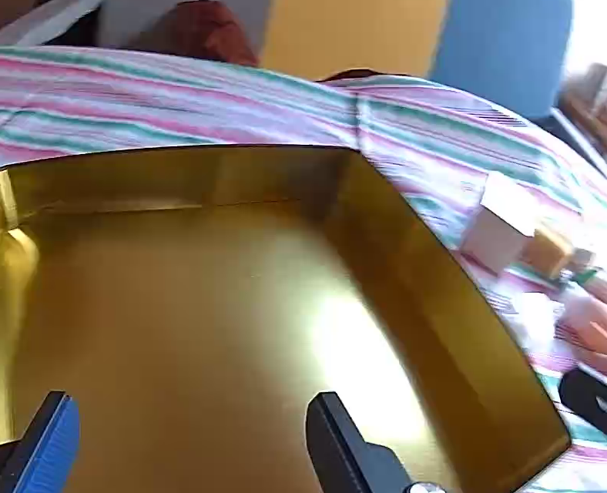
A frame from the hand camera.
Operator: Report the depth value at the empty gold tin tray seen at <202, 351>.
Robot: ~257mm.
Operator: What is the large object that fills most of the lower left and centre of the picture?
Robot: A shiny gold tray or box
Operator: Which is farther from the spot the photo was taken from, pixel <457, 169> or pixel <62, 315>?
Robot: Pixel <457, 169>.
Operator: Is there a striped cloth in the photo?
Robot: Yes, there is.
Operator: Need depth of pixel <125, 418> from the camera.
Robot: ~212mm.
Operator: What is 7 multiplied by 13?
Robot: 91
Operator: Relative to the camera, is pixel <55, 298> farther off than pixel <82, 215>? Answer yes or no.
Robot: No.
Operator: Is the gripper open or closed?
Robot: The gripper is open, with a wide gap between its fingers.
